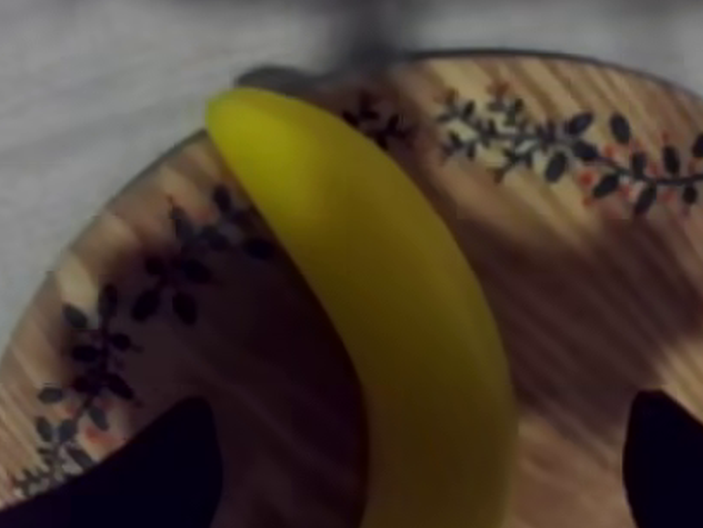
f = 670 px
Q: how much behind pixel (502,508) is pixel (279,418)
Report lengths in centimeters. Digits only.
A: 2.9
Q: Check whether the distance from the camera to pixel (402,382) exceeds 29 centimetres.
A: nope
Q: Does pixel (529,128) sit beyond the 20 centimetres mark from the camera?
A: nope
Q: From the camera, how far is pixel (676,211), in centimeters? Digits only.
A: 14.9
